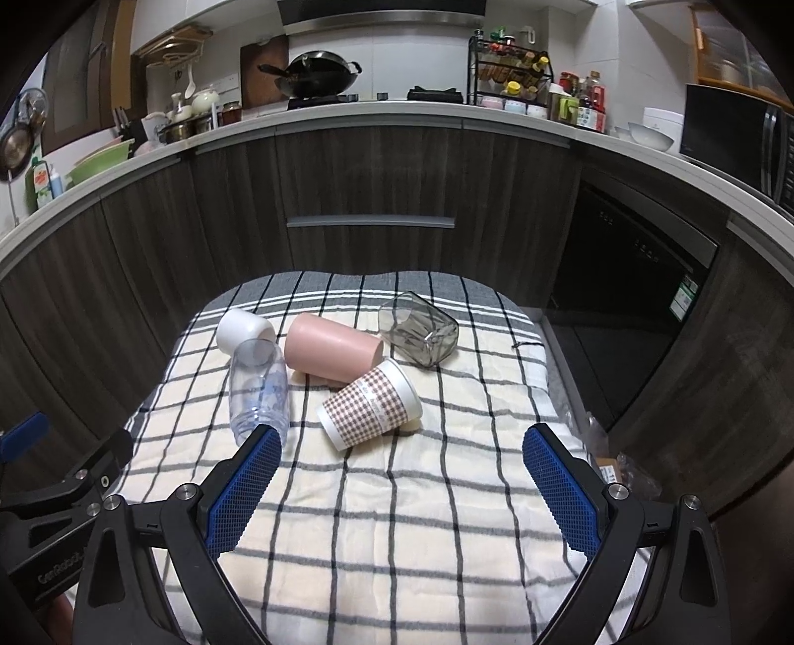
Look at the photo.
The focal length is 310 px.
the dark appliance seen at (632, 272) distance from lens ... 0.567 m.
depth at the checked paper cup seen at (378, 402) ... 0.288 m.
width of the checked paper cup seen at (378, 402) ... 0.059 m.
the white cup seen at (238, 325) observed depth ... 0.362 m.
